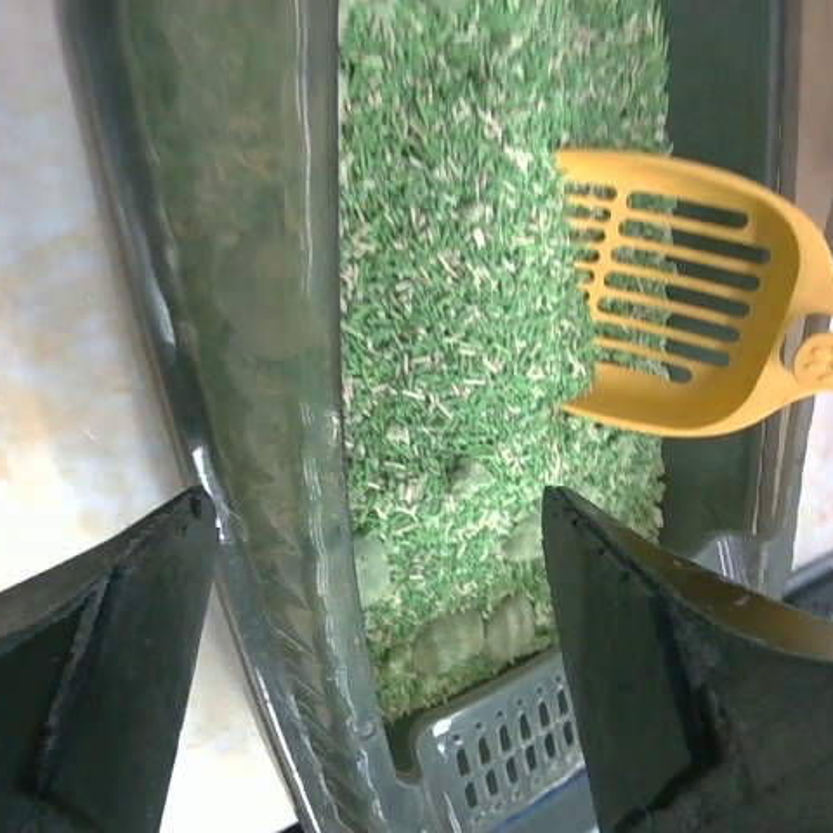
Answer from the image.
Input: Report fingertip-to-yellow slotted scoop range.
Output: 187 mm
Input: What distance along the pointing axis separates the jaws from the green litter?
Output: 94 mm
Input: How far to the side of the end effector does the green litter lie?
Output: 29 mm right
